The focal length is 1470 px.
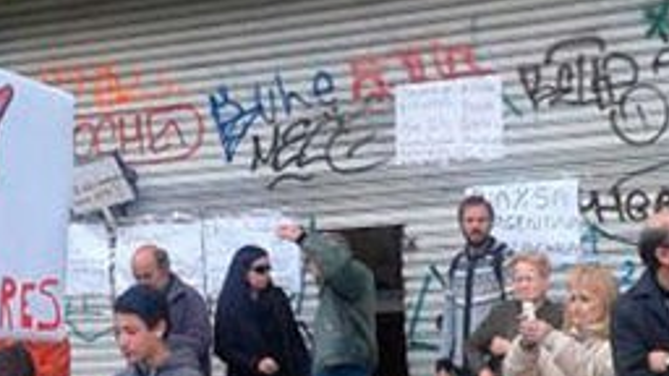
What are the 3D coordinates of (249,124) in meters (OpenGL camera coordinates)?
(-0.59, 0.44, -10.23)

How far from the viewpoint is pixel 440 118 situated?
958 cm

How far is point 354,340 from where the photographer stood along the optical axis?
338 inches

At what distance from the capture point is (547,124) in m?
9.30

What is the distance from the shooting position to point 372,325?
8.74 m

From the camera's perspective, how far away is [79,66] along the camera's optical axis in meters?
10.8

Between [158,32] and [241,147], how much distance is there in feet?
3.49

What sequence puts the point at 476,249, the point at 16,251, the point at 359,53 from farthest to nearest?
1. the point at 359,53
2. the point at 476,249
3. the point at 16,251

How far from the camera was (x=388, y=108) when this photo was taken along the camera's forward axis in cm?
980

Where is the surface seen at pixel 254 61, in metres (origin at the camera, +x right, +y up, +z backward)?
(-0.55, 0.87, -10.21)

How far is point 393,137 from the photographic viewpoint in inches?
385

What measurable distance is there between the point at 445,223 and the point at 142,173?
2.37m

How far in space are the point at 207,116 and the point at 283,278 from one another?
1326 millimetres

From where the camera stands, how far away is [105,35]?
1071 cm

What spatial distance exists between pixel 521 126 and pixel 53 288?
6742 mm

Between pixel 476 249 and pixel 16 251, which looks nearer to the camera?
pixel 16 251

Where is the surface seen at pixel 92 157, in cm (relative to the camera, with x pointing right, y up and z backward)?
(-177, 22, -1074)

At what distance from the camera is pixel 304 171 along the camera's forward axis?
10056mm

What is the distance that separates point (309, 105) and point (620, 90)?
2141 mm

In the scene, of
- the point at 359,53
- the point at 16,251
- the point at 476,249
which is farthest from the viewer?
the point at 359,53

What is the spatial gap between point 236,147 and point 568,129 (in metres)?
2.39

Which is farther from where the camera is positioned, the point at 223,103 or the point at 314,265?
the point at 223,103
